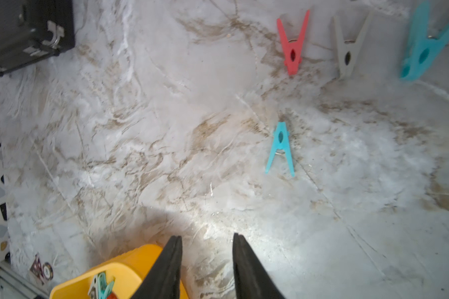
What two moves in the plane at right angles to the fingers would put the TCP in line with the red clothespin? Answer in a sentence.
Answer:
Correction is 8.3 centimeters to the right and 9.8 centimeters up.
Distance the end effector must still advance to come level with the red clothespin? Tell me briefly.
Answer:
Approximately 13.2 centimeters.
